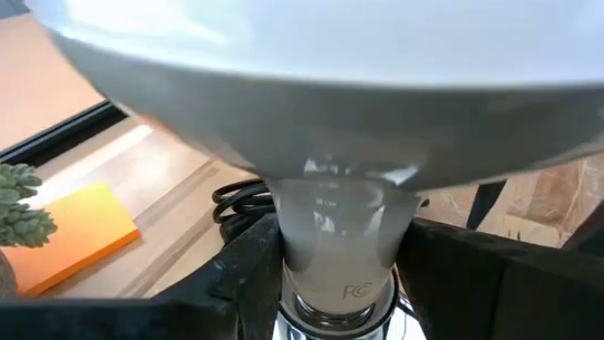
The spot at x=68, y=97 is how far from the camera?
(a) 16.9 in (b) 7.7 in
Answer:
a
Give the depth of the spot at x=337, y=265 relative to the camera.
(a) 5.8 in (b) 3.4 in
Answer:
b
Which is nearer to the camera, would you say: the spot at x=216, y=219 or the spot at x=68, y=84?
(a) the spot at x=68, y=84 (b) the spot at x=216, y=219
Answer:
b
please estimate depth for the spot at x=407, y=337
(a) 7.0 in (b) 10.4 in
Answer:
a
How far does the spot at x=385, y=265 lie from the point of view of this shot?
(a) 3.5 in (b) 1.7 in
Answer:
a
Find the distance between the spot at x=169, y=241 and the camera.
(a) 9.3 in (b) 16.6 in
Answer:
a
